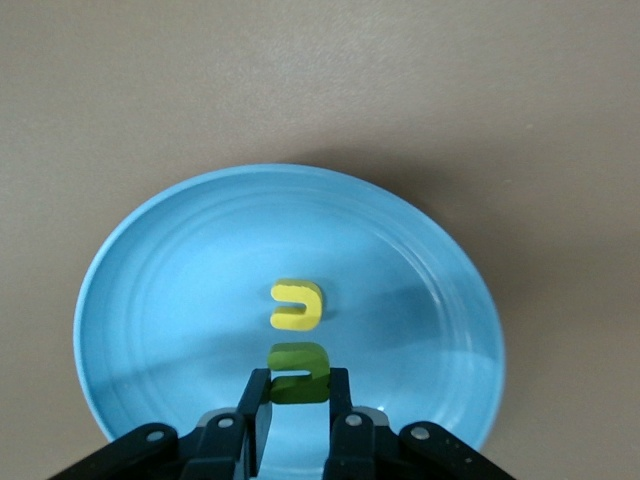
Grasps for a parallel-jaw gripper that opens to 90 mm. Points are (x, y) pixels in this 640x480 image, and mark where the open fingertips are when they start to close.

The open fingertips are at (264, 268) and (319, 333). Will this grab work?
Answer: No

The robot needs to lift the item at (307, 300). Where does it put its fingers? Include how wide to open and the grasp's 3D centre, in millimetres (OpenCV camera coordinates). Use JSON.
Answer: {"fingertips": [[251, 300], [345, 303]], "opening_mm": 45, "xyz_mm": [-12, 28, 185]}

